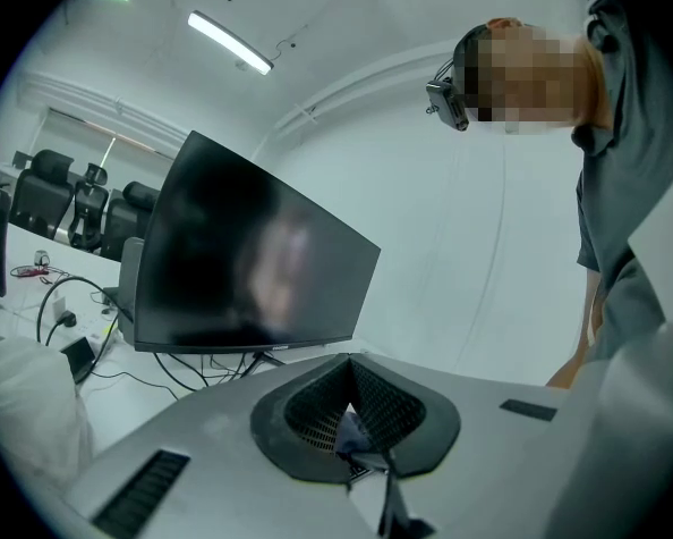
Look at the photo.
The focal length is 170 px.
depth of the spot at pixel [440, 237]
Measure in metres.
Maybe 0.824 metres.
What is the distance between the spot at pixel [350, 258] and the spot at pixel [440, 237], measured point to point, in metres?
Around 0.622 metres.
How far away from the viewer does the spot at pixel [373, 135] sit, in metres?
Approximately 1.389 metres.
which of the spot at pixel [350, 258] and the spot at pixel [359, 160] does the camera see from farther away
Looks like the spot at pixel [359, 160].
How far off is the spot at pixel [412, 263] from whoever took this picture, in metres?
Looks like 0.890 metres.
So how far away from us is the spot at pixel [271, 144] in this picture, in metres?
The depth is 2.372 metres.
